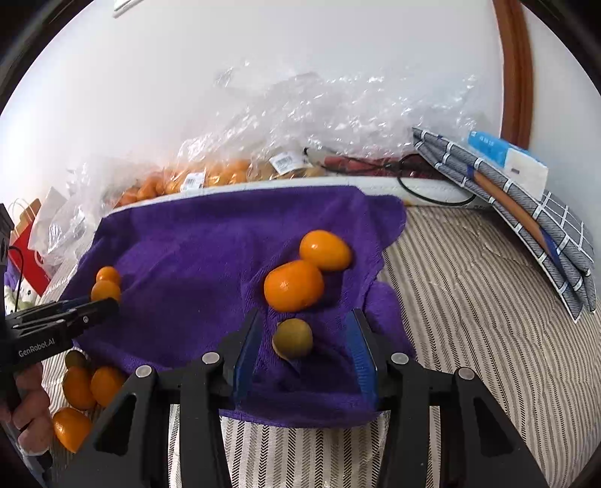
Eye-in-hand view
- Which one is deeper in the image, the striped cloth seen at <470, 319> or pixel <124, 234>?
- That would be pixel <124, 234>.
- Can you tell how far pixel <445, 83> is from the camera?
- That's 28.3 centimeters.
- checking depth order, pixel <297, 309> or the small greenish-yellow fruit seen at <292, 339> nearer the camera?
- The small greenish-yellow fruit seen at <292, 339> is closer.
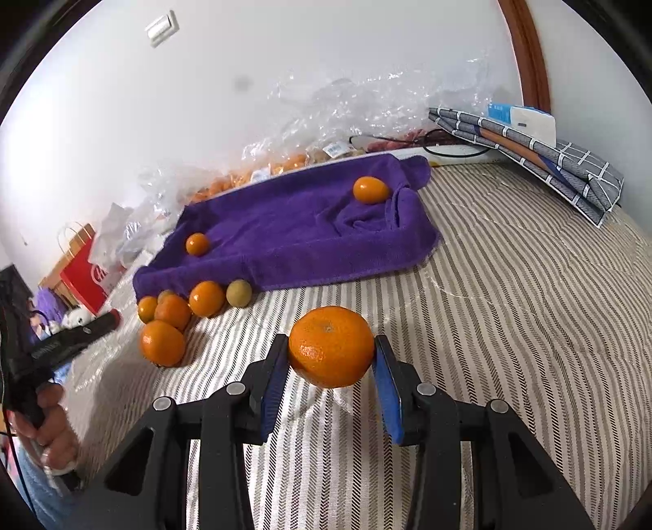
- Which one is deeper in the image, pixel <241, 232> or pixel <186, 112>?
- That would be pixel <186, 112>.
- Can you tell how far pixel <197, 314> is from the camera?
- That's 21.2 centimeters.
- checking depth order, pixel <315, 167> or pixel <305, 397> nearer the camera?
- Pixel <305, 397> is closer.
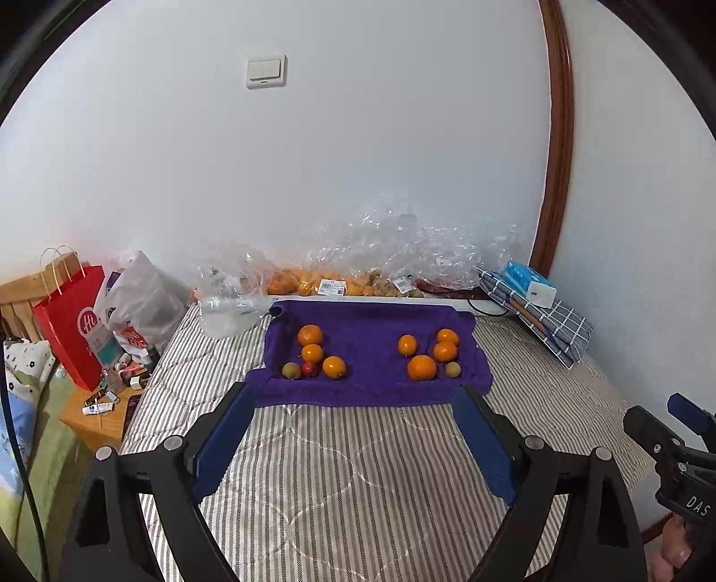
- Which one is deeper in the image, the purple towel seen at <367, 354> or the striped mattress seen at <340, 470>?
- That would be the purple towel.
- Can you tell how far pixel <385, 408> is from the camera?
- That's 36.4 centimeters.
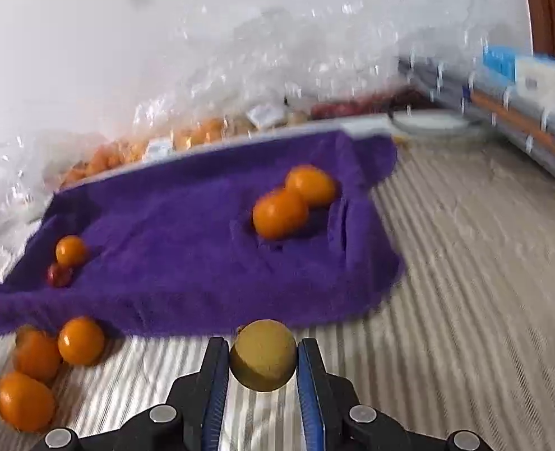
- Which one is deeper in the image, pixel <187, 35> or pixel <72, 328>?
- That would be pixel <187, 35>.
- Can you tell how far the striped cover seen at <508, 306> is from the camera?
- That's 16.6 centimeters.
